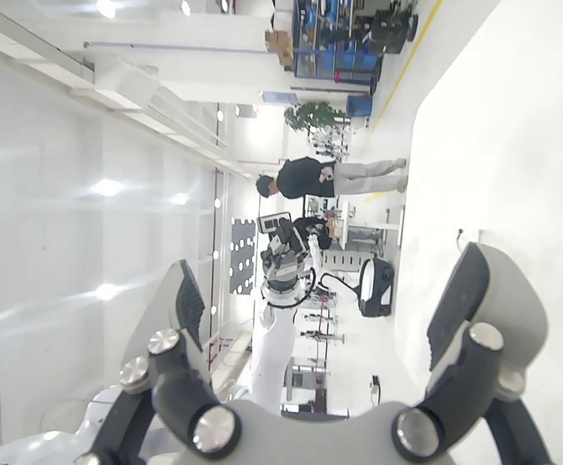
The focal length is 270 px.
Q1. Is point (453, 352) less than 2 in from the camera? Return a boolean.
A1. False

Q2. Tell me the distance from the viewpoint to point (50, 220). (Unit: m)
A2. 4.334 m

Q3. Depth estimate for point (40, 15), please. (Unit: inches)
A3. 162.1 in

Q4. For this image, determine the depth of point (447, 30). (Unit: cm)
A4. 204.5 cm

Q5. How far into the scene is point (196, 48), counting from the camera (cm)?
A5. 488.9 cm

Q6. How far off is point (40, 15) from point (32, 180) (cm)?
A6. 216.3 cm

